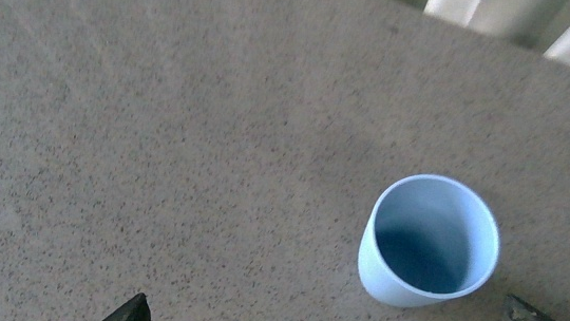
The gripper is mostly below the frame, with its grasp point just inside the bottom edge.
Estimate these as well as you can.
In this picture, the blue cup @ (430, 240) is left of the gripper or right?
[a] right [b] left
a
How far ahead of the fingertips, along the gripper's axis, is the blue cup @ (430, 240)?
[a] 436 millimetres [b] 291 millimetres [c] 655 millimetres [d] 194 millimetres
d
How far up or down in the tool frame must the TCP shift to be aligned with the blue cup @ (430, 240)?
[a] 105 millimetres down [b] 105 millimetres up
a
